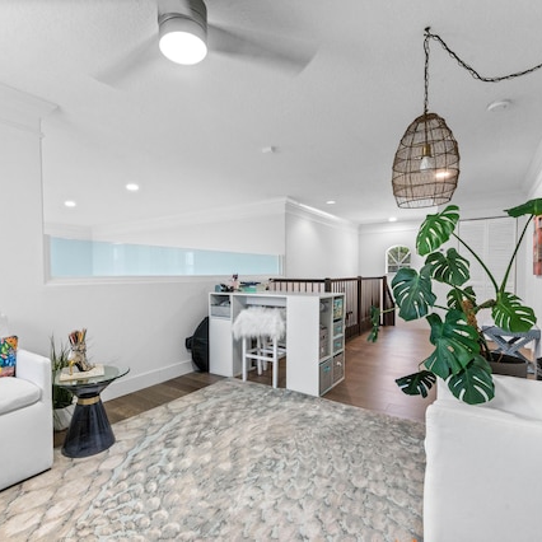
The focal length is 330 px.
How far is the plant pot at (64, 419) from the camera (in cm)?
247.4
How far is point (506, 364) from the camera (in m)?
2.082
